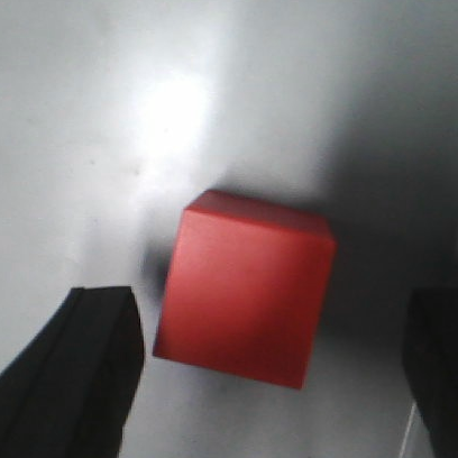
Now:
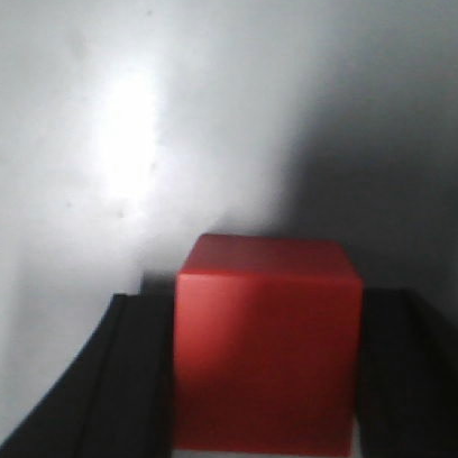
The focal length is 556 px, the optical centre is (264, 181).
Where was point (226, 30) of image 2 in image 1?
[233, 12]
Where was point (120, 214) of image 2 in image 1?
[136, 172]
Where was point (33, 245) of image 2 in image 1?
[60, 196]
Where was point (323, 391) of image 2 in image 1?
[301, 319]
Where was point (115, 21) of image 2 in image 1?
[136, 1]
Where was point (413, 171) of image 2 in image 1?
[395, 141]
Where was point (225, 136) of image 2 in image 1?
[229, 105]
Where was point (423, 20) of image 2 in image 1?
[409, 6]
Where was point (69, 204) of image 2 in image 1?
[92, 162]
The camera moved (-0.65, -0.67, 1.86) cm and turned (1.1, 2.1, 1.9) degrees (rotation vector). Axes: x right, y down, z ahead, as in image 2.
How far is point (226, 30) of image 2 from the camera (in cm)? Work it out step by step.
Match in image 1: (233, 12)
Lens distortion: small
With the camera's turn undone = (233, 12) rotated by (-1.1, -2.1, -1.9) degrees = (207, 25)
Disparity in x = 207 - 226 = -19 px
Pixels from centre = 207 - 264 = -57 px
Depth = (focal length * move right - pixels from centre * move ahead) / disparity = (556 * (-0.65) - (-57) * 1.86) / (-19) = (-361.4 - (-106.02)) / (-19) = -255.38 / (-19) = 13.4 cm
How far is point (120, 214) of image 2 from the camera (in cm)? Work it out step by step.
Match in image 1: (136, 172)
Lens distortion: small
With the camera's turn undone = (136, 172) rotated by (-1.1, -2.1, -1.9) degrees = (114, 187)
Disparity in y = 187 - 214 = -27 px
Pixels from centre = 187 - 181 = 6 px
Depth = (focal length * move down - pixels from centre * move ahead) / disparity = (556 * (-0.67) - 6 * 1.86) / (-27) = (-372.52 - 11.16) / (-27) = -383.68 / (-27) = 14.2 cm
